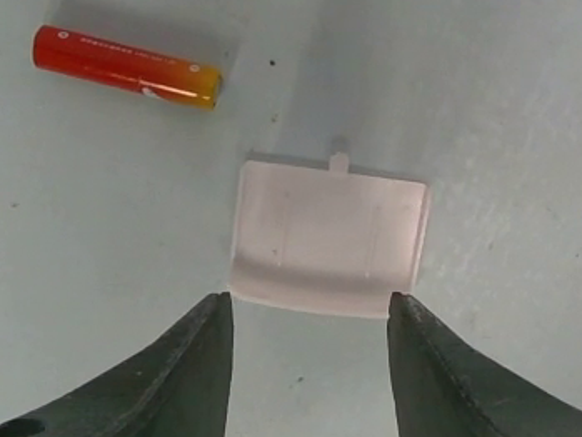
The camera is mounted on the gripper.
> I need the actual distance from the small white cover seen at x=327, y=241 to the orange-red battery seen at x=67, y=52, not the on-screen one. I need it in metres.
0.078
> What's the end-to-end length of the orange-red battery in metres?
0.043
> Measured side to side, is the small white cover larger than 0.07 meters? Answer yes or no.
no
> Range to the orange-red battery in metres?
0.150
